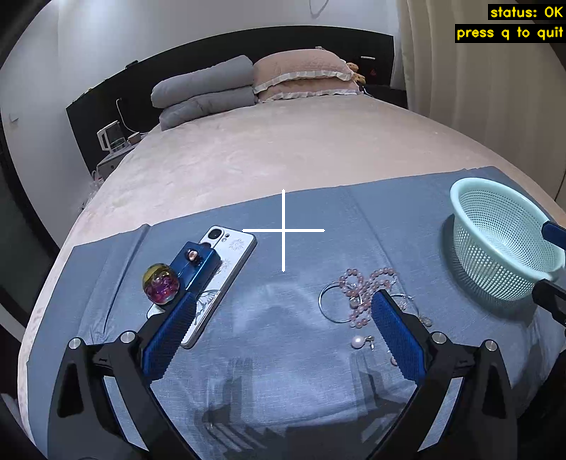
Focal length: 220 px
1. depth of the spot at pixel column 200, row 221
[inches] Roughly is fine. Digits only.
13
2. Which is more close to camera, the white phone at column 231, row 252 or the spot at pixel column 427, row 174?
white phone at column 231, row 252
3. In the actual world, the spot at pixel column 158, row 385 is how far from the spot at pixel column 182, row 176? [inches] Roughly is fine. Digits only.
17
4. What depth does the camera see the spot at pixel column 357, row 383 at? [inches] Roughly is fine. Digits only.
6
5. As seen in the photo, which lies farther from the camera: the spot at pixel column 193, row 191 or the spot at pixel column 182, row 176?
spot at pixel column 182, row 176
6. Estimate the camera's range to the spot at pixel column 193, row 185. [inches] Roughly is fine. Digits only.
17
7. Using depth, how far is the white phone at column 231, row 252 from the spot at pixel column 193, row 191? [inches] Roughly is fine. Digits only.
8
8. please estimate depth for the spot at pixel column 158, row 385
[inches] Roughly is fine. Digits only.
6
